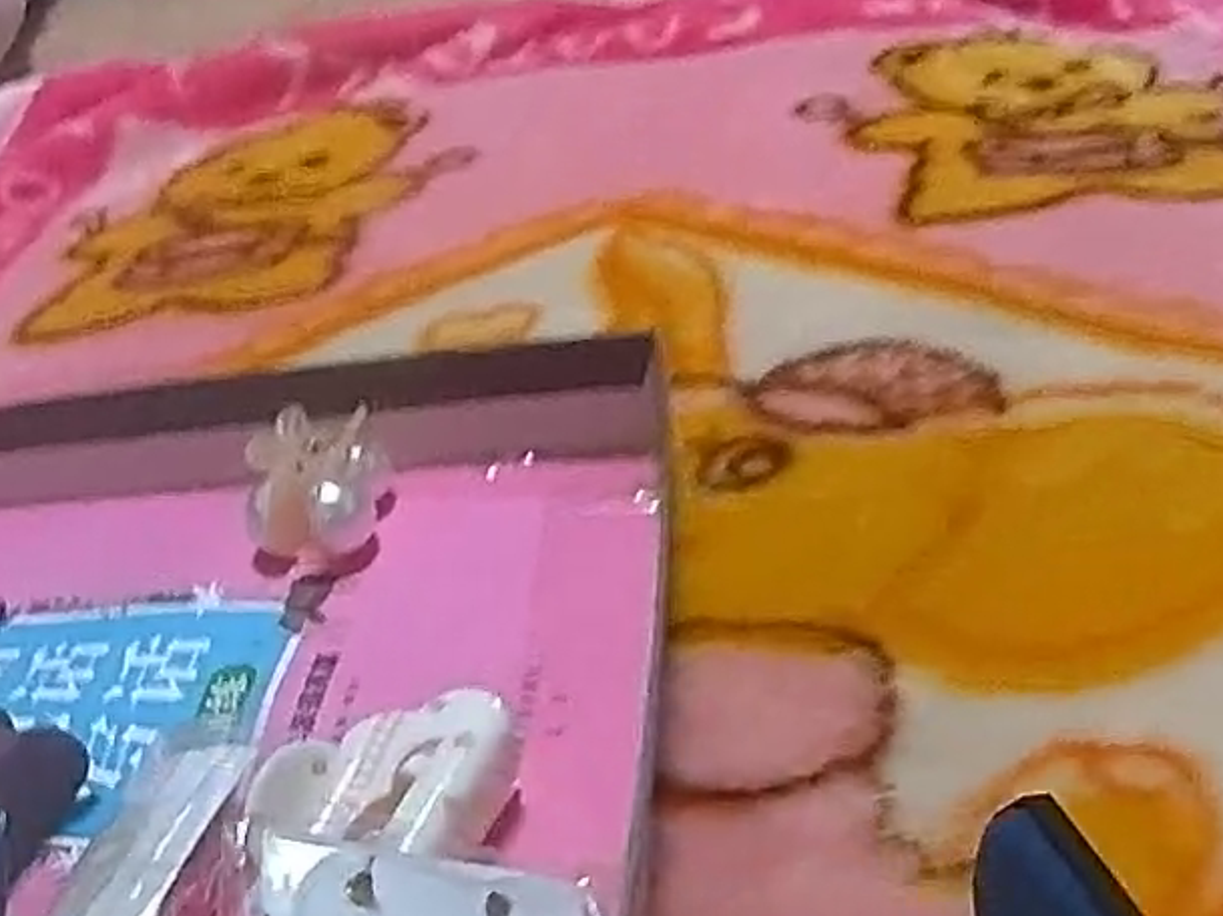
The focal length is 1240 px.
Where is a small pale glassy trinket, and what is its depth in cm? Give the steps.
Position in the image: (316, 497)
Edges: (317, 422), (317, 573)
Size in the image = 573 - 422 = 151 px
True size ≈ 4.4 cm
Distance = focal length * true size / size in the image = 1240 * 4.4 / 151 = 36.1 cm
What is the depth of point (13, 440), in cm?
40.4
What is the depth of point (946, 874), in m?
0.227
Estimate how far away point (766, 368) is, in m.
0.385
